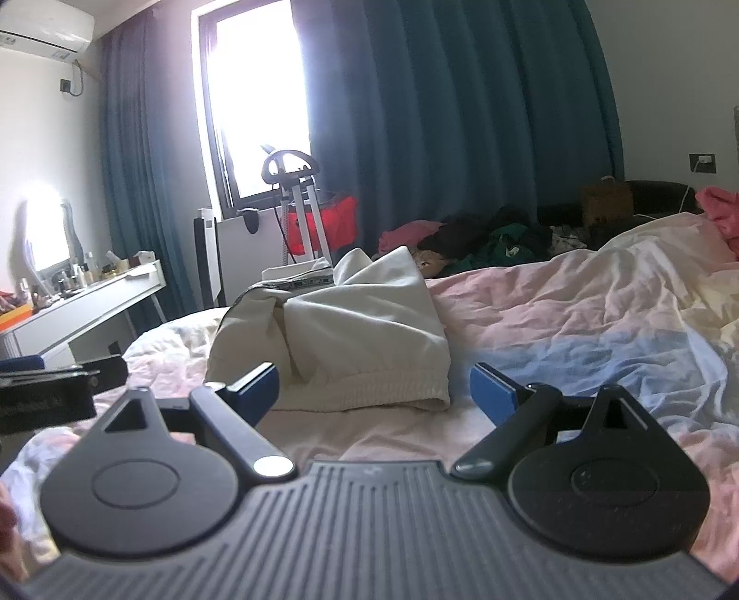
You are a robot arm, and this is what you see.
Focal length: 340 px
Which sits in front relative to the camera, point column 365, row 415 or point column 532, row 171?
point column 365, row 415
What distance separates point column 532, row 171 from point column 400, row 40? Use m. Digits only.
0.95
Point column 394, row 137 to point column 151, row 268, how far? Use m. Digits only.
1.45
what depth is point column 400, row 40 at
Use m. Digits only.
1.43
